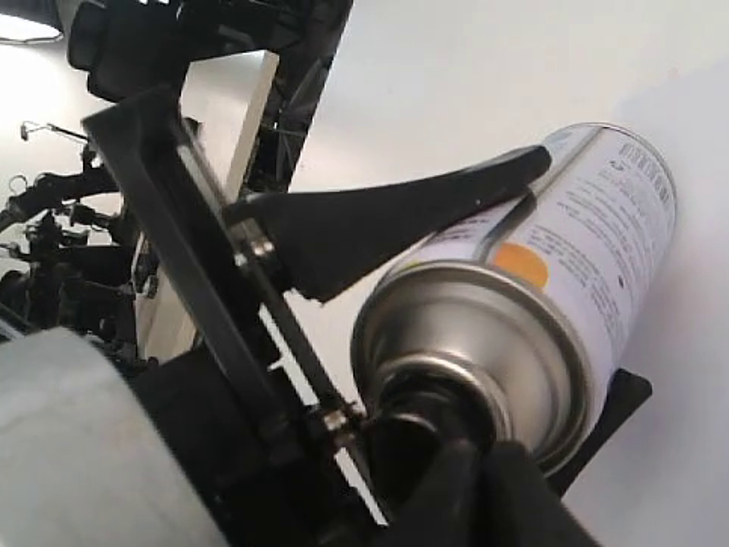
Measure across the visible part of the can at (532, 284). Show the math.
Physical span: about 5.0 cm
Edges: (426, 241), (633, 326)
Span in the image = sqrt((633 - 426)^2 + (326 - 241)^2) = 224 px
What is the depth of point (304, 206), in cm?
14.5
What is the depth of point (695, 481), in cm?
22.2
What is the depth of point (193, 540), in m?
0.08
